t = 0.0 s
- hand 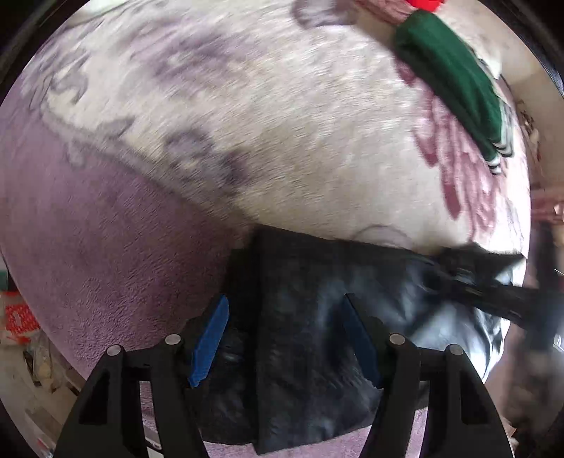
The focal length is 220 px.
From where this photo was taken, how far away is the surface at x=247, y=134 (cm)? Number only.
22
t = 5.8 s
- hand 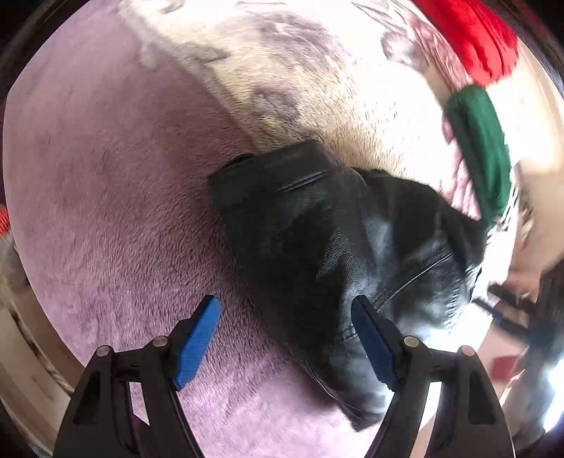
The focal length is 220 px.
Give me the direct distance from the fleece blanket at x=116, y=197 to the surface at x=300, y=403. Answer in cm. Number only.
30
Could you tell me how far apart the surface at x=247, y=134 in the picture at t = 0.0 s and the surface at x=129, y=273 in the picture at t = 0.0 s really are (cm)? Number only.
20
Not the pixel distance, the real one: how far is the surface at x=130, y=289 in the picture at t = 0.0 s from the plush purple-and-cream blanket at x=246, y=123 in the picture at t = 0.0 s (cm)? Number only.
23
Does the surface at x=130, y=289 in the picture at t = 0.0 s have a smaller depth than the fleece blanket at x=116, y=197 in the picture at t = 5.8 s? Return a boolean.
false
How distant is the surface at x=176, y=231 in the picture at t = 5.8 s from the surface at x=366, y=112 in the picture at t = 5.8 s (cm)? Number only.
26
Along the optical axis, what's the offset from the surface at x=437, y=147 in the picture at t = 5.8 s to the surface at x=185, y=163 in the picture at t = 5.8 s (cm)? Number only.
-13
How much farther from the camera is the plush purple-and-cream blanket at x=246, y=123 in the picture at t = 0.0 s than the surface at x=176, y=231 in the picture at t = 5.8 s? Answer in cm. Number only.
6
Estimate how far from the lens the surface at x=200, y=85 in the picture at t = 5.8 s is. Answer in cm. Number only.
16
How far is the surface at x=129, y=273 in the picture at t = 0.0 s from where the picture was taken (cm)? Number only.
19
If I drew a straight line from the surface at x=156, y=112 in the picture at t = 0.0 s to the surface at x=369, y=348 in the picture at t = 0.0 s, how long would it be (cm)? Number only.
30
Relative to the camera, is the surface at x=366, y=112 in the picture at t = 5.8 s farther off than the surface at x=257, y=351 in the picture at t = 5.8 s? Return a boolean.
true
